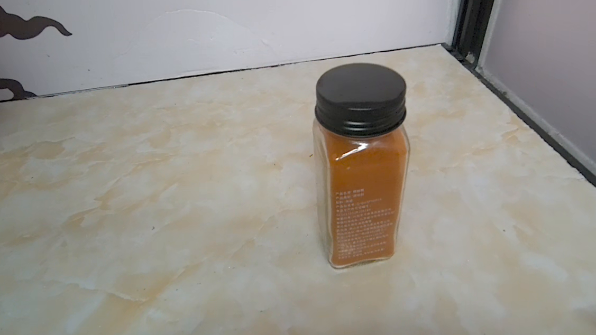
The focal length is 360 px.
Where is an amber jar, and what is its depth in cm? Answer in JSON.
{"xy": [360, 175], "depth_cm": 17.1}
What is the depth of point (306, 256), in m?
0.23
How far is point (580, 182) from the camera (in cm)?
26.6
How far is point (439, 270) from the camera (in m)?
0.22
